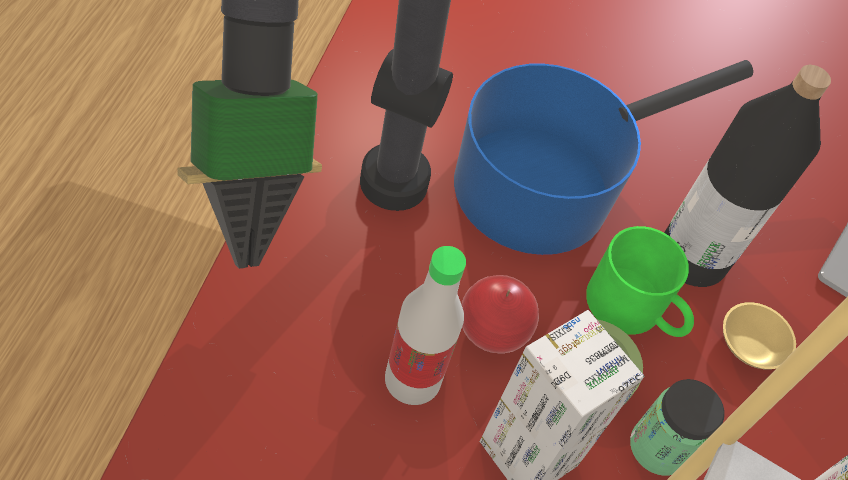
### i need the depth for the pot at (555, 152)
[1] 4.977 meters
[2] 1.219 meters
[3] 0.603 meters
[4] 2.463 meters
[2]

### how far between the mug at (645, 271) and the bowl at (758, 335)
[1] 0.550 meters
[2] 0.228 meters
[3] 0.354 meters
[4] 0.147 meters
[4]

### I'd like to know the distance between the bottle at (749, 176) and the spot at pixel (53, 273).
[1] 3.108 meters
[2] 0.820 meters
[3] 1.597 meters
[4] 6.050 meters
[3]

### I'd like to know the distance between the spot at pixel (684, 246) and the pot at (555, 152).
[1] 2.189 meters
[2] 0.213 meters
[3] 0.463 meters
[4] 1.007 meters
[2]

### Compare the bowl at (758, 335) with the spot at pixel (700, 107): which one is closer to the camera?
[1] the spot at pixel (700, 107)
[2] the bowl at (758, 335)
[2]

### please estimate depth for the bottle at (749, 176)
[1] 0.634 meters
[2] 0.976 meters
[2]

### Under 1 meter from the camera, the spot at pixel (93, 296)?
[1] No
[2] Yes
[1]

